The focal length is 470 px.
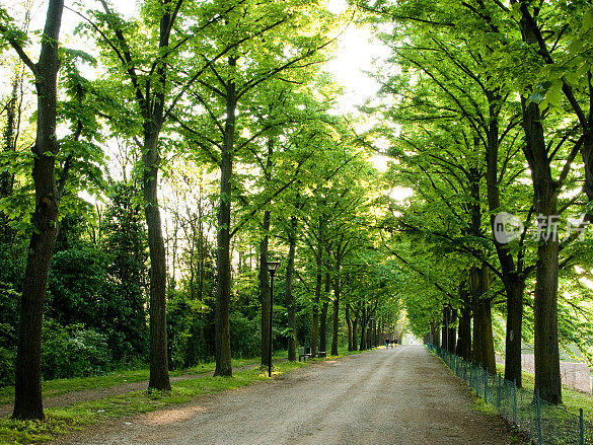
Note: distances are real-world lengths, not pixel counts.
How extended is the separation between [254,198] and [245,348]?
1713 cm

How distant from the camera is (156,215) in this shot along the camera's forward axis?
13.4 m

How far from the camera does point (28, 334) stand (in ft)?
28.2

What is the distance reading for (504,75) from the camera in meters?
7.45

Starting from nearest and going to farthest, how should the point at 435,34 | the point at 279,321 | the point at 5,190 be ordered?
the point at 435,34 < the point at 5,190 < the point at 279,321

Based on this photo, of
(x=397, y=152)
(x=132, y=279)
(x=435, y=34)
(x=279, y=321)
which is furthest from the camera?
(x=279, y=321)

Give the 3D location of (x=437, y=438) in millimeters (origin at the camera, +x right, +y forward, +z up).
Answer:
(2626, 8629, -4021)

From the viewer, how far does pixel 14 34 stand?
8507mm

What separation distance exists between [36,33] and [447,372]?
2244cm

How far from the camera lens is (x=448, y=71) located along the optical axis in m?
14.1

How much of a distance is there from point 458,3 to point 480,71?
1323mm

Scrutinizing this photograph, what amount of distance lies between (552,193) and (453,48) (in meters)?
5.10

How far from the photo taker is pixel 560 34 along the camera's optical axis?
8.59 m

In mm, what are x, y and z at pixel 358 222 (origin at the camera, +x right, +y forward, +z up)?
(2155, 16262, -4)

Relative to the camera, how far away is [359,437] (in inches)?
338

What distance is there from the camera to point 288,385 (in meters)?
16.4

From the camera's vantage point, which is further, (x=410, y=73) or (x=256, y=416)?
(x=410, y=73)

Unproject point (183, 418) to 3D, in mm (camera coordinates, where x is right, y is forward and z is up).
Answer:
(-2433, 10256, -4246)

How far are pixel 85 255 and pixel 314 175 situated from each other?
10417mm

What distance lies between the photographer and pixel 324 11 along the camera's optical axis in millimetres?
15475

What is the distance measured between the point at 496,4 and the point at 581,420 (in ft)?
26.4

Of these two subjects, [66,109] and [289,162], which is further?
[289,162]

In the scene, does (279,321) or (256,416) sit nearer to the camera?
(256,416)
